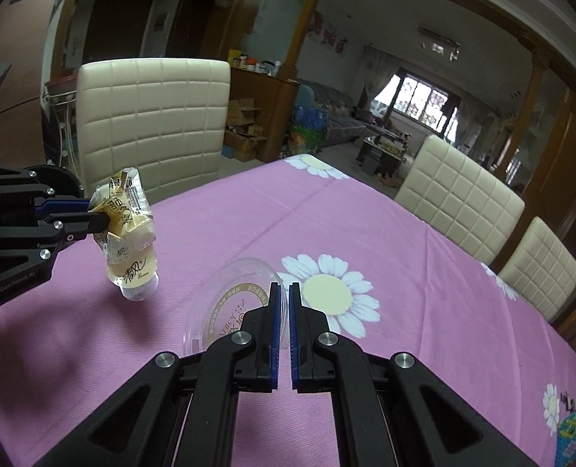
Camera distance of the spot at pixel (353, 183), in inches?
Around 21.4 in
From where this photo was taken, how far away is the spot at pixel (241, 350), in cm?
Around 7.2 cm
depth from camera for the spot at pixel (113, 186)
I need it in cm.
Around 14.5 cm
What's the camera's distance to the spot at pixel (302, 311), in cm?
Around 9.7 cm
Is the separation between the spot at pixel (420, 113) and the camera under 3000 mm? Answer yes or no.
No
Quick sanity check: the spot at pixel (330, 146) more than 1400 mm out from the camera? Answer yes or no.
Yes
